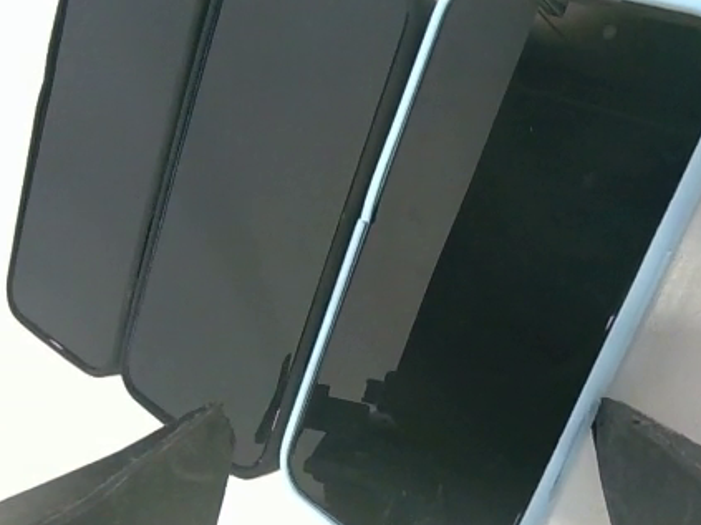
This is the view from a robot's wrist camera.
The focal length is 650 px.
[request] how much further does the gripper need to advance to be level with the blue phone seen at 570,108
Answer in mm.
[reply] 47
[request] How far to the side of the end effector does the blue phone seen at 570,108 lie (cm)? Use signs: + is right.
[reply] 3.4
